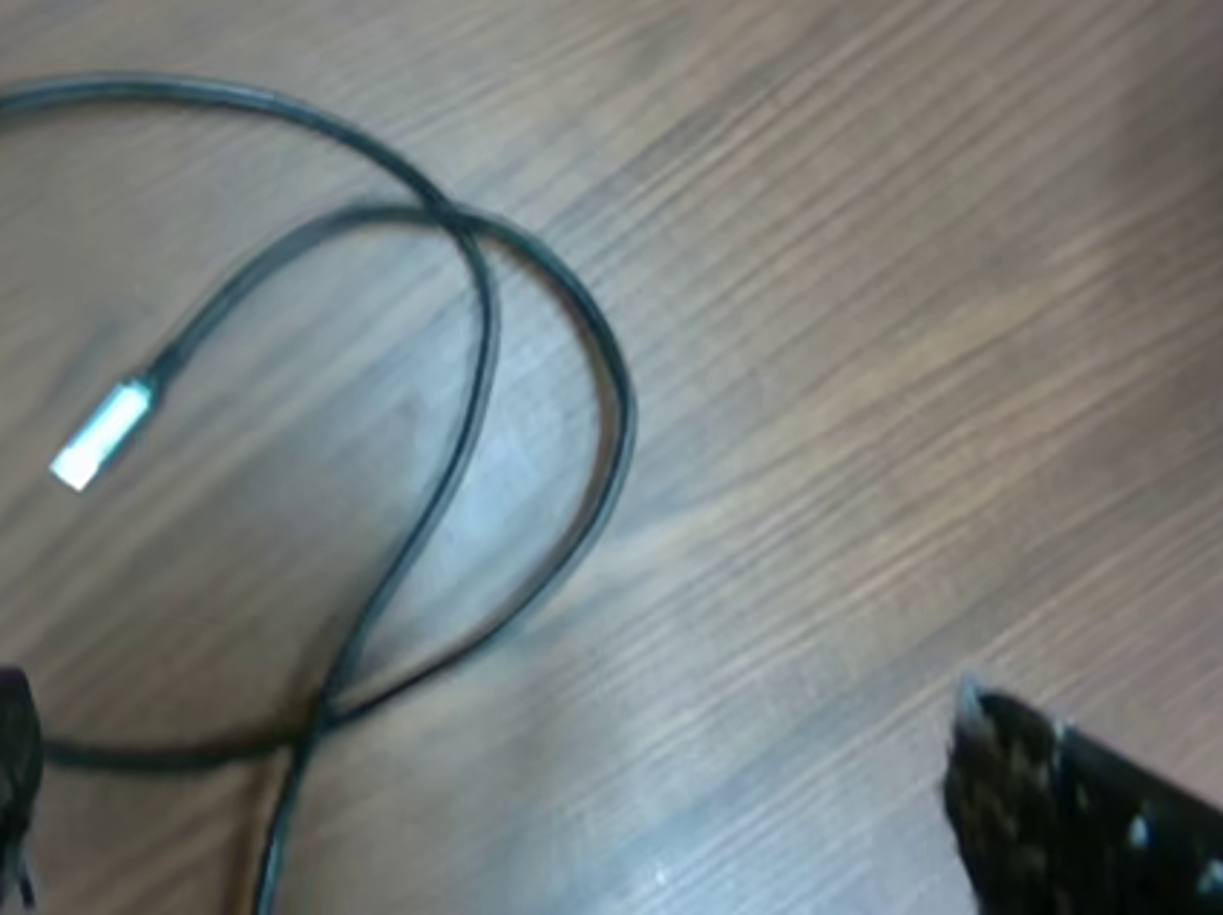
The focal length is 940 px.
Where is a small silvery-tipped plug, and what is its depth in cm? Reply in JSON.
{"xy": [90, 450], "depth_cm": 24.4}
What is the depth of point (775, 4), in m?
0.288
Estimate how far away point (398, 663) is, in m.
0.248
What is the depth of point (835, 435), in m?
0.272
